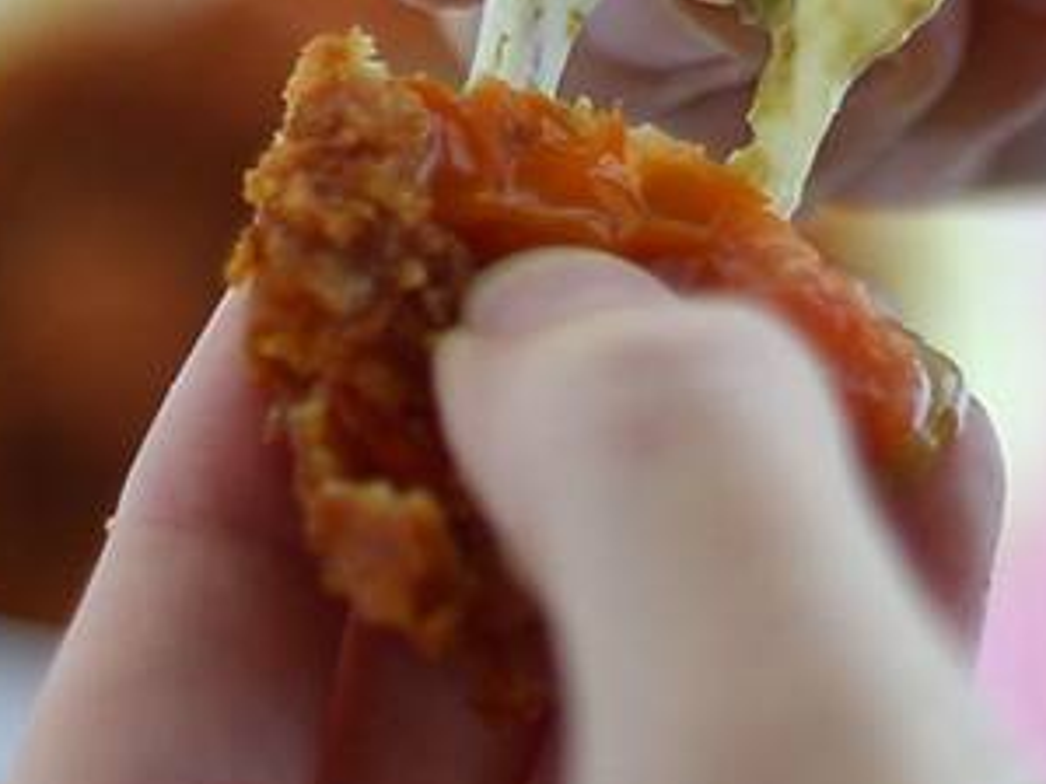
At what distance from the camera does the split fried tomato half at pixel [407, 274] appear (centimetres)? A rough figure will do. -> 18 cm.
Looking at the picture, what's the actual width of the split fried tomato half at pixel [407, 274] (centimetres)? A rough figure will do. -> 4 cm.
